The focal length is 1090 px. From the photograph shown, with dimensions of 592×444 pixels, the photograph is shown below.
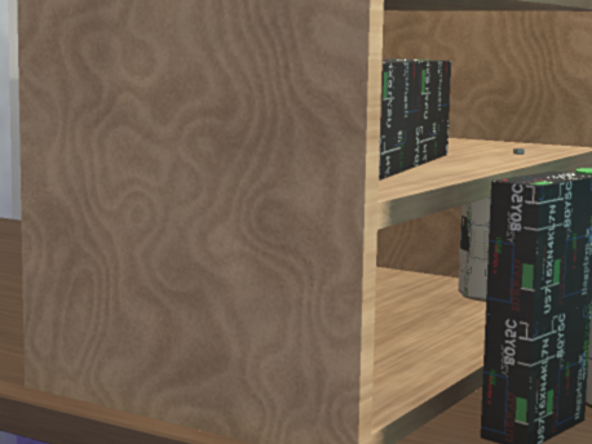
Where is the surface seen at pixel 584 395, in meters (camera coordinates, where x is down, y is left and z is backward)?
(0.125, -0.208, -0.780)

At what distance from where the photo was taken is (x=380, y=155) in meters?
0.78

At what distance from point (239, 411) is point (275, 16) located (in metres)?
0.26

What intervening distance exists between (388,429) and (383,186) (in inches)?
6.53

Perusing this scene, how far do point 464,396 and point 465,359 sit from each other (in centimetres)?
4.9

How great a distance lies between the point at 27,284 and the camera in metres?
0.83

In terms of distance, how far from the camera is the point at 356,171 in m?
0.67

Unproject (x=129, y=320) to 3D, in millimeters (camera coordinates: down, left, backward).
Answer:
(70, 118, -781)

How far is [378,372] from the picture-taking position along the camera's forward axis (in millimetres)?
839

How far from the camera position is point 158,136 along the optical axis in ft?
2.44

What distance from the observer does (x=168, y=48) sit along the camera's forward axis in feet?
2.40

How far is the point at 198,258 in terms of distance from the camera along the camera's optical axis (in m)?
0.74

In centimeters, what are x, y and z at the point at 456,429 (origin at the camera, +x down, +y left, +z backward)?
(14.6, -11.3, -76.6)

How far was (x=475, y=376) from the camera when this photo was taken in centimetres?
84.7

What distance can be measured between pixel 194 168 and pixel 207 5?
108mm

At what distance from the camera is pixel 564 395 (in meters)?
0.76
